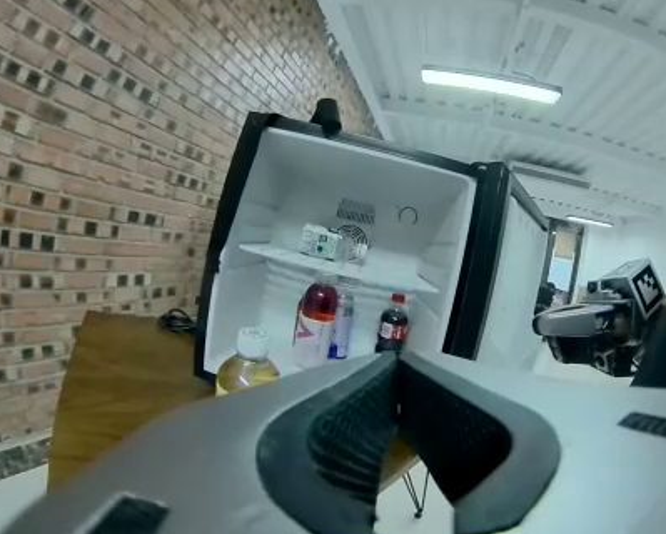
Q1. In terms of distance to the camera, which is greater: point <212, 95> or the red bottle near <319, 314>? Use a full sentence.
A1. Of point <212, 95> and the red bottle near <319, 314>, the one farther from the camera is point <212, 95>.

Q2. How far is the dark cola bottle near <391, 321> from where the picture was taken? Round it. Use a full sentence.
A2. As far as I can tell, the dark cola bottle near <391, 321> is 55cm from the camera.

Q3. depth check: point <374, 59> vs point <439, 44>, which is farther
Use a full sentence.
A3. Of point <374, 59> and point <439, 44>, the camera is farther from point <374, 59>.

